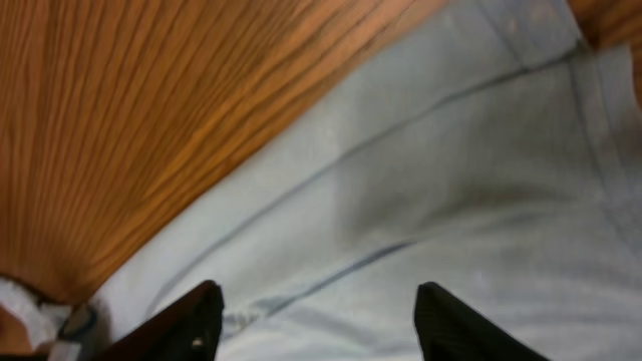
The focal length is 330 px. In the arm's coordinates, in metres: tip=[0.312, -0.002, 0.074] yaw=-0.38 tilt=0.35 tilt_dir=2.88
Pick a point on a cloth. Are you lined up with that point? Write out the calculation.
Cloth: pixel (451, 176)
Where the gripper would land: (374, 180)
Gap right in the image ≈ 0.035 m
Gap up in the image ≈ 0.009 m
Image right, in the arm's axes = (cos(yaw), sin(yaw)) = (cos(-0.38), sin(-0.38)) = (0.929, -0.371)
Image up, in the arm's axes = (-sin(yaw), cos(yaw)) = (0.371, 0.929)
Move = gap right × image right + gap up × image up = 0.035 × (0.929, -0.371) + 0.009 × (0.371, 0.929) = (0.036, -0.005) m
Target = tip + move = (0.312, -0.002) + (0.036, -0.005) = (0.348, -0.007) m
Distance to move = √(0.036² + (-0.005)²) = 0.036 m
Lined up (within 0.02 m)? 0.036 ≥ 0.02, so no
